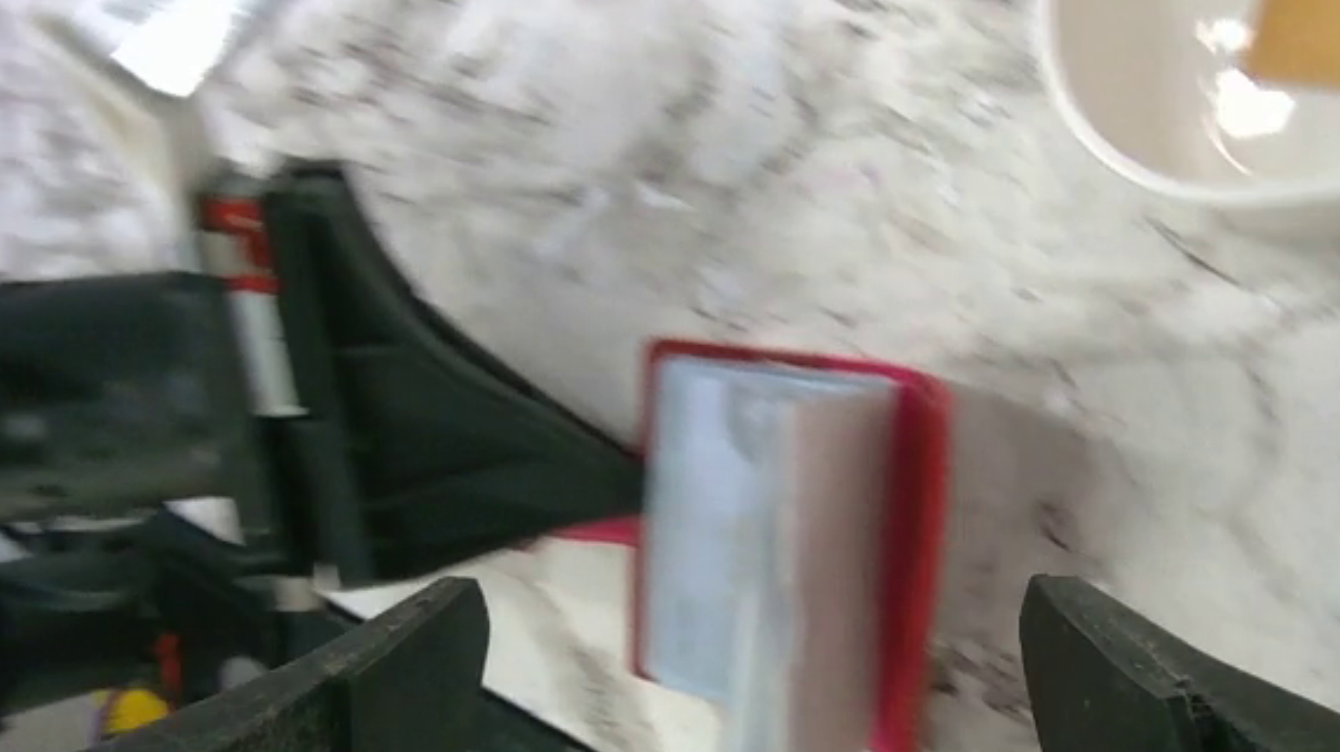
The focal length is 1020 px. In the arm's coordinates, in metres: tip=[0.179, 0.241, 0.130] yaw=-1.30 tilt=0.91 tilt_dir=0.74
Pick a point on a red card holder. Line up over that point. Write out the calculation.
Red card holder: at (921, 432)
Where the gripper would land: (1014, 506)
Offset right in the picture ≈ -0.018 m
Offset up in the picture ≈ 0.018 m
Picture right, in the arm's axes = (cos(yaw), sin(yaw)) = (cos(-1.30), sin(-1.30)) = (0.267, -0.964)
Picture up, in the arm's axes = (-sin(yaw), cos(yaw)) = (0.964, 0.267)
Move = offset right * picture right + offset up * picture up = -0.018 * (0.267, -0.964) + 0.018 * (0.964, 0.267) = (0.013, 0.022) m
New position = tip + move = (0.179, 0.241) + (0.013, 0.022) = (0.192, 0.263) m
Length of the move = sqrt(0.013^2 + 0.022^2) = 0.026 m
Lined up already (within 0.02 m)? 0.026 >= 0.02, so no
